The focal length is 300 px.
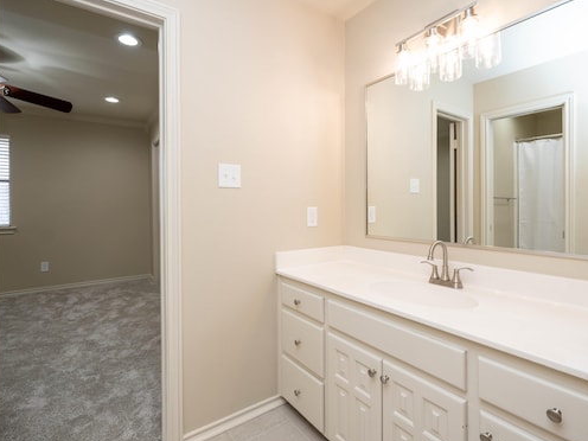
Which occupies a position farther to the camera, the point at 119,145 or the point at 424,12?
the point at 119,145

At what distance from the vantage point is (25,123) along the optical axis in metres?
3.86

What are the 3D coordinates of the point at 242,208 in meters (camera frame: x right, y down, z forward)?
(-0.29, -0.07, 1.64)

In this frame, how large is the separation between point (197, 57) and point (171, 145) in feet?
1.58

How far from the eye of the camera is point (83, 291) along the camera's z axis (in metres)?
4.13

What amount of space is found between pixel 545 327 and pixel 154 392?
2100 mm

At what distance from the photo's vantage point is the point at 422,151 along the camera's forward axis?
1664 mm

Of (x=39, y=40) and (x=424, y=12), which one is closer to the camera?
(x=424, y=12)

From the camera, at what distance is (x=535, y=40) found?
121 centimetres

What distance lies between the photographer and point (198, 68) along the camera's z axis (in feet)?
4.84

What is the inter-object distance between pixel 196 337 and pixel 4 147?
426 centimetres

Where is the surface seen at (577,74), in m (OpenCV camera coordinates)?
(1.07, -0.55, 1.12)

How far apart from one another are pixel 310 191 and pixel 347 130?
534 mm

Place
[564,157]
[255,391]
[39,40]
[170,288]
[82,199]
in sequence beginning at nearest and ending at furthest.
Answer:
[564,157] < [170,288] < [255,391] < [39,40] < [82,199]

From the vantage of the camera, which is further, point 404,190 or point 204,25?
point 404,190

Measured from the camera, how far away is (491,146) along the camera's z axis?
1378 mm

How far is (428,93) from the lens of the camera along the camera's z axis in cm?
159

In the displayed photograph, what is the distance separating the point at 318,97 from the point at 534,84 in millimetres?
1123

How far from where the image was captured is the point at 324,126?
77.7 inches

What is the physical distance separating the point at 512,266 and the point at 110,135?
16.8ft

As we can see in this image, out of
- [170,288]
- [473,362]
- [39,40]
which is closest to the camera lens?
[473,362]

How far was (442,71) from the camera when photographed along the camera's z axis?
1518 mm

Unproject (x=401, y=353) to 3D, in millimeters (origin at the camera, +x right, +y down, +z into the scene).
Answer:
(385, 478, 1079)
